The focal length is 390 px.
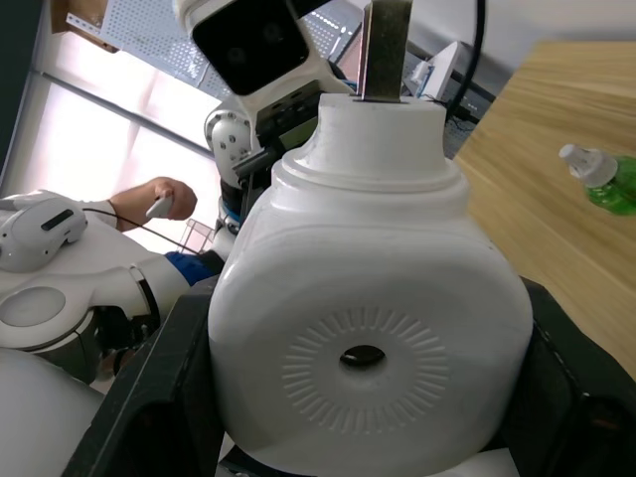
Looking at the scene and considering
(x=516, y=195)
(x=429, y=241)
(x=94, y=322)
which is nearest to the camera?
(x=429, y=241)

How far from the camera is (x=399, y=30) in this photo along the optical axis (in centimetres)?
6.7

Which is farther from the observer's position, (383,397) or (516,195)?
(516,195)

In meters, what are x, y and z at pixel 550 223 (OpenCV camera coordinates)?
(0.247, -0.014, 0.406)

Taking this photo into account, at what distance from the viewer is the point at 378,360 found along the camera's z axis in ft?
0.238

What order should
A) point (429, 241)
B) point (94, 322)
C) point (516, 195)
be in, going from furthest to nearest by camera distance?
point (516, 195), point (94, 322), point (429, 241)

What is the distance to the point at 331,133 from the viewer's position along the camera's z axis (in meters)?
0.067

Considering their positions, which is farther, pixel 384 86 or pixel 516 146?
pixel 516 146

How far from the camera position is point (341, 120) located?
6.5 centimetres

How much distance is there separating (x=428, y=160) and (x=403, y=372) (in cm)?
3.7

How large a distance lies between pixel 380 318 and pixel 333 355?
1.1cm

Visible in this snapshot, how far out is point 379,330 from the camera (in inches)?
2.61

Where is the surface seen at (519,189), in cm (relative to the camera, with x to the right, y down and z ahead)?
(25.0, -5.7, 47.4)

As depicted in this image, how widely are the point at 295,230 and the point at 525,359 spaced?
0.158ft

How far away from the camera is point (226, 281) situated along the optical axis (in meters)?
0.065

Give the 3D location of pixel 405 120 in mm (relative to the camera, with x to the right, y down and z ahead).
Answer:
(15, -19, 63)

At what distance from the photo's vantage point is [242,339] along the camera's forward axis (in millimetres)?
65

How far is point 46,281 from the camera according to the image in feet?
0.897

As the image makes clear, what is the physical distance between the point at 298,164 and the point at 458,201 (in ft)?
0.095

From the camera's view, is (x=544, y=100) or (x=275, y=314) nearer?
(x=275, y=314)

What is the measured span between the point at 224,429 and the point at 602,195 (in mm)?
365

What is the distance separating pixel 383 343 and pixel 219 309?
0.029 meters

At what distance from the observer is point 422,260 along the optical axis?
0.061 metres
